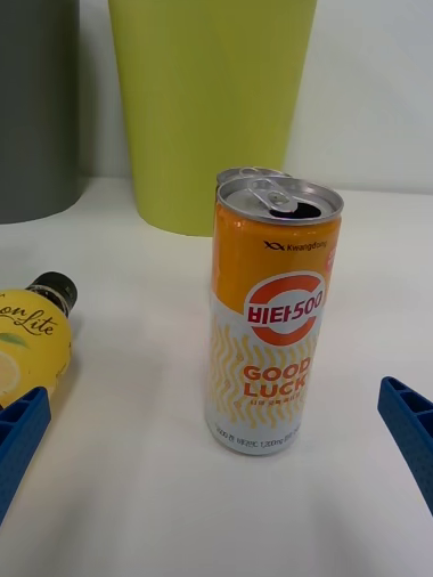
> quick check: the surface at 179,407 or the surface at 152,318 closer to cam? Answer in a sentence.
The surface at 179,407 is the nearer one.
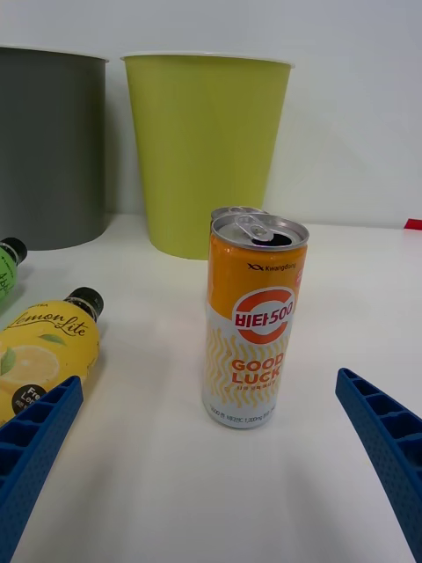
> quick check: the surface at 114,132 or the surface at 196,505 closer to cam? Answer in a sentence.
The surface at 196,505 is the nearer one.
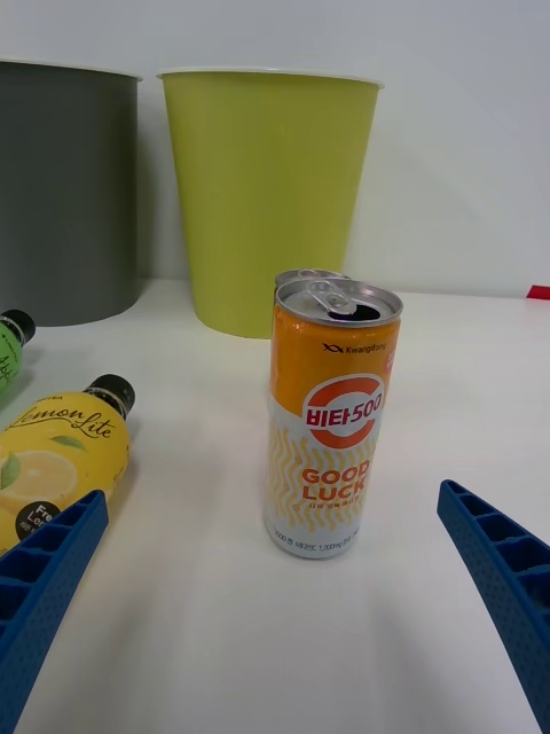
> quick check: the surface at 102,341 or the surface at 162,599 closer to cam? Answer in a sentence.
The surface at 162,599 is the nearer one.
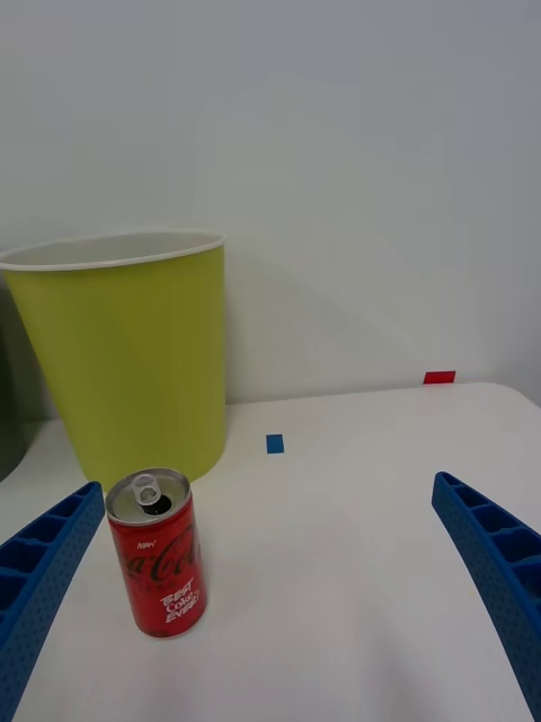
> quick check: the surface at 141,574 or the surface at 357,556 closer to cam? Answer in a sentence.
The surface at 141,574 is the nearer one.
